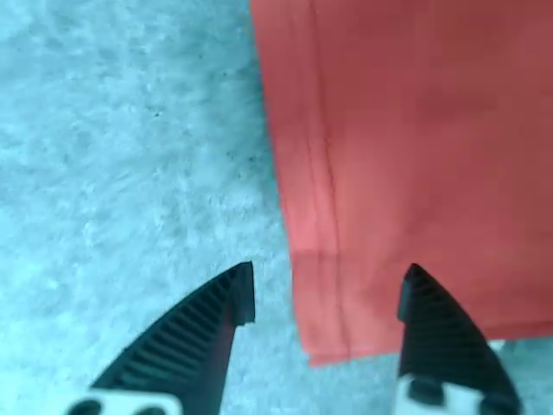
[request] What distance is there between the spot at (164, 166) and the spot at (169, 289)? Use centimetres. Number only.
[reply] 5.5
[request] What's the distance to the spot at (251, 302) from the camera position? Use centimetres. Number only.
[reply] 12.6
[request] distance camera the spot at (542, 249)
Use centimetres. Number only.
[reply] 16.3
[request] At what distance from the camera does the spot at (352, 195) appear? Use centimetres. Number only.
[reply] 15.3
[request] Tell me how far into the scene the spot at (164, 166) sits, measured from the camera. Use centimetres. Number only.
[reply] 14.7
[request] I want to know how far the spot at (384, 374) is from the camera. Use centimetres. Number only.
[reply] 19.0
